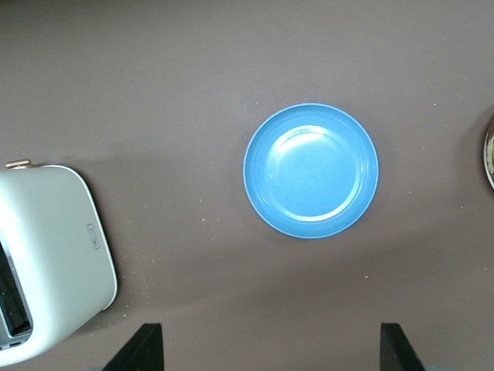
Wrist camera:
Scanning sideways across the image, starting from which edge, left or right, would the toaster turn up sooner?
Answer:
left
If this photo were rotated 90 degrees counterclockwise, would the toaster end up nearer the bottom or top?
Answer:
bottom
